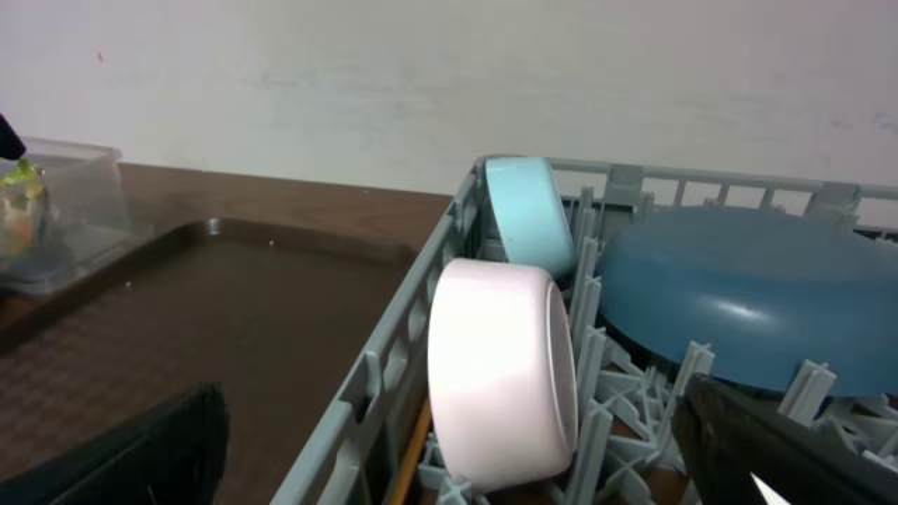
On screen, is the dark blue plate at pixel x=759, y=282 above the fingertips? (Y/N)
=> Y.
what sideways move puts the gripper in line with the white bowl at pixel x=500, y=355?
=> The lateral move that lines the hand up with the white bowl at pixel x=500, y=355 is 2 centimeters right.
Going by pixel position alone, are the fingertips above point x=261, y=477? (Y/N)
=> Y.
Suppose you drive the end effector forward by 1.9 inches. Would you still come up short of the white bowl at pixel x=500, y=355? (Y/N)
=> Y.
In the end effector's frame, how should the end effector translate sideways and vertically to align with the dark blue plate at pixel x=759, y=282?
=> To line the gripper up with the dark blue plate at pixel x=759, y=282 in its own frame, it should move 18 centimeters right and 5 centimeters down.
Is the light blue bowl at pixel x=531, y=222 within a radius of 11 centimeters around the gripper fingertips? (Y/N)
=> N.
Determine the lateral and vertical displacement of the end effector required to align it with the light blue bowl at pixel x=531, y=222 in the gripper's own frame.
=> To center the light blue bowl at pixel x=531, y=222 on the tool axis, the gripper moves 6 centimeters right and 5 centimeters down.
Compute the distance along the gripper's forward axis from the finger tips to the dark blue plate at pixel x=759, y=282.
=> The gripper's remaining advance to be level with the dark blue plate at pixel x=759, y=282 is 15 centimeters.
